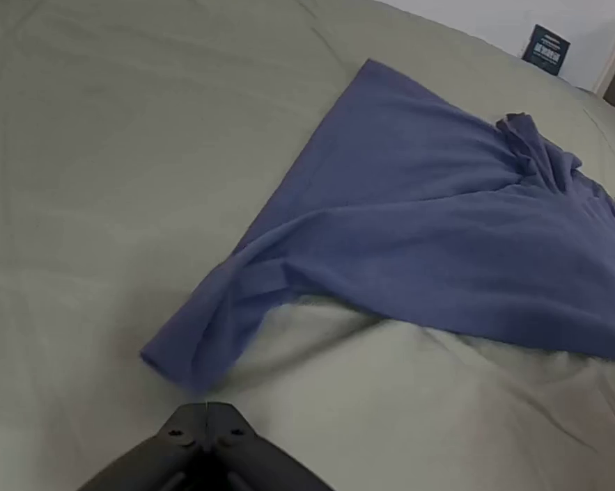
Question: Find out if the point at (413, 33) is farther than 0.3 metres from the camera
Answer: Yes.

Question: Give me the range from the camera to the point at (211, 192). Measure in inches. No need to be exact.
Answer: About 9 inches.

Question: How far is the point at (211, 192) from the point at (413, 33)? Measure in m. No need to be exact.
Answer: The distance is about 0.52 metres.

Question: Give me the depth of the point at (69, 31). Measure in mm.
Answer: 349 millimetres.

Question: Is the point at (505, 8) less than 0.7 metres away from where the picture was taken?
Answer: No.

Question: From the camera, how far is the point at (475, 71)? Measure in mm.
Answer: Depth: 530 millimetres.

